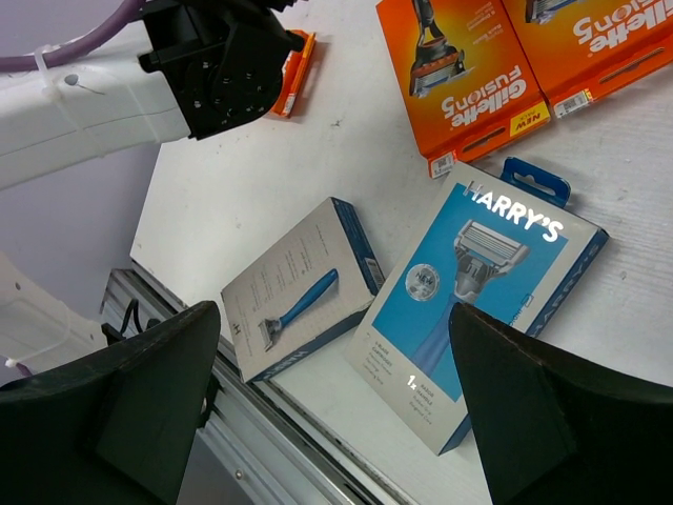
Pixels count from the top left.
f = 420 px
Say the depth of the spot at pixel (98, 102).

22.4 centimetres.

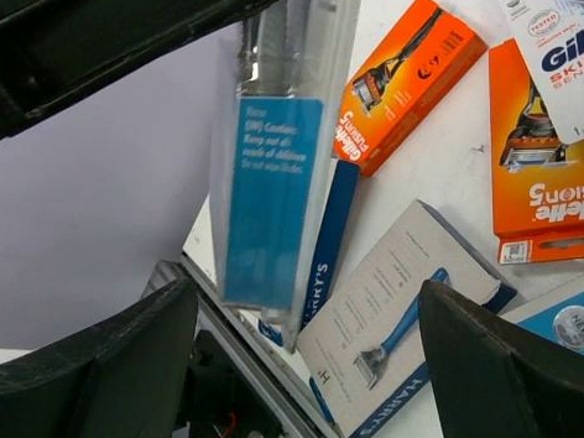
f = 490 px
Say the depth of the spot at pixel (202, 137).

76.7 centimetres.

